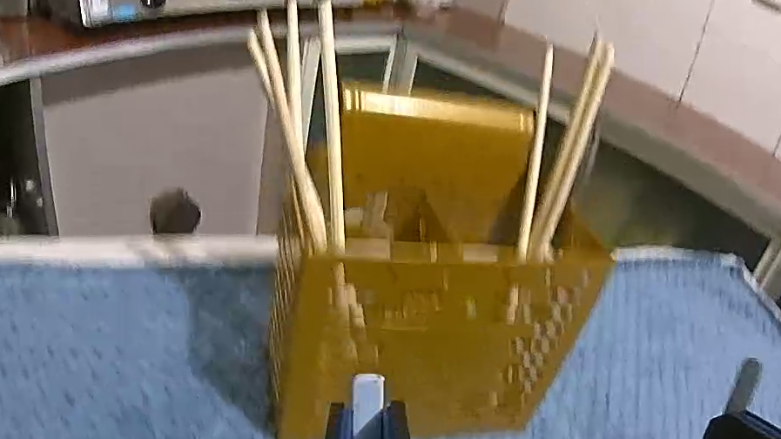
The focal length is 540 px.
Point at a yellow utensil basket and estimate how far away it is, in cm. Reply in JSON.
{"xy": [431, 300], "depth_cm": 22.7}
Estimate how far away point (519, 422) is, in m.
0.306
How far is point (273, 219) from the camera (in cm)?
139.4
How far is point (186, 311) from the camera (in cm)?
33.8
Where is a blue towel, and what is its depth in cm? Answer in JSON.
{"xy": [68, 387], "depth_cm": 27.2}
